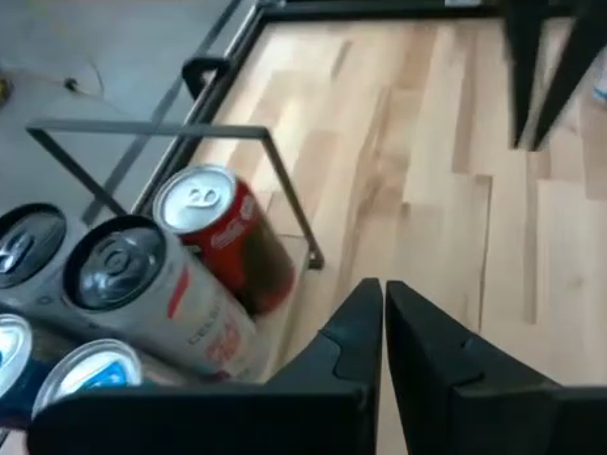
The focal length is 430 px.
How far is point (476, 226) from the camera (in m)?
0.408
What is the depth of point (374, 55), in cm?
58.2
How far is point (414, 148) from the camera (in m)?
0.478
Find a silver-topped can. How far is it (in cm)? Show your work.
Pixel: (24, 245)
Opposite edges: (26, 316), (73, 221)
Size in pixels = √((73 - 26)² + (316 - 221)²) = 106 px
True size ≈ 5.5 cm
Depth = focal length × true size / size in pixels = 430 × 5.5 / 106 = 22.3 cm
